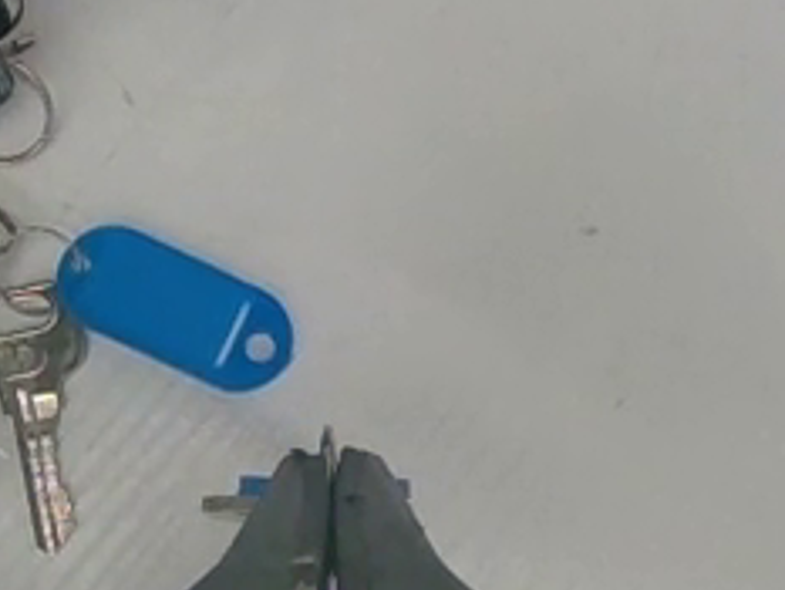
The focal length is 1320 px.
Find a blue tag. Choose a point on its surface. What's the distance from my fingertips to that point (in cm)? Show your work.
Where the fingertips would meet: pixel (332, 484), depth ≈ 14.9 cm
Blue tag: pixel (149, 295), depth ≈ 25.9 cm
Ahead = object depth − fingertip depth = 25.9 − 14.9 = 11.0 cm
Right of the fingertips ≈ -3.7 cm
Down from the fingertips ≈ -2.4 cm
Straight-line distance = √(ahead² + right² + down²) = √(11.0² + (-3.7)² + (-2.4)²) = 11.9 cm
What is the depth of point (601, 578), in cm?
25.9
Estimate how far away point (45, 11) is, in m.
0.271
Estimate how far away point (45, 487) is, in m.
0.255
